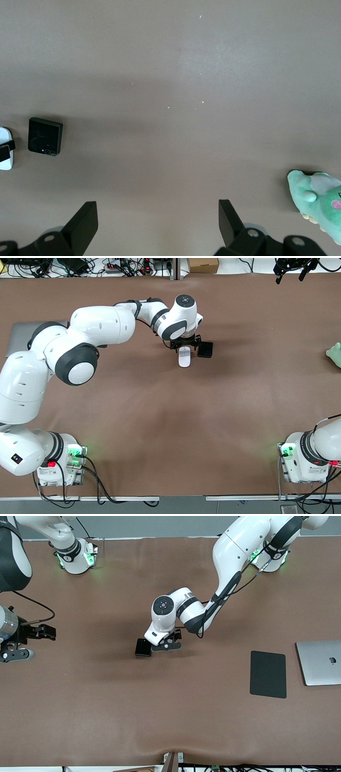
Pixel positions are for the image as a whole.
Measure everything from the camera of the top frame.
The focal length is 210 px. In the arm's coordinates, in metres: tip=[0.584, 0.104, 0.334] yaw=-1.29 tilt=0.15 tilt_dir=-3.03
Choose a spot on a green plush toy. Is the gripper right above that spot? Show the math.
Green plush toy: pixel (320, 205)
Spot straight below the gripper: (169, 117)
Gap right in the picture: about 0.315 m
Gap up in the picture: about -0.164 m
Picture right, in the arm's axes = (cos(yaw), sin(yaw)) = (cos(-1.29), sin(-1.29)) = (0.277, -0.961)
Picture up, in the arm's axes = (-sin(yaw), cos(yaw)) = (0.961, 0.277)
Move = gap right * picture right + gap up * picture up = 0.315 * (0.277, -0.961) + (-0.164) * (0.961, 0.277) = (-0.070, -0.348) m
New position = tip + move = (0.584, 0.104) + (-0.070, -0.348) = (0.514, -0.244) m
Distance to move = sqrt((-0.070)^2 + (-0.348)^2) = 0.355 m
Lined up (within 0.02 m)? 0.355 >= 0.02, so no
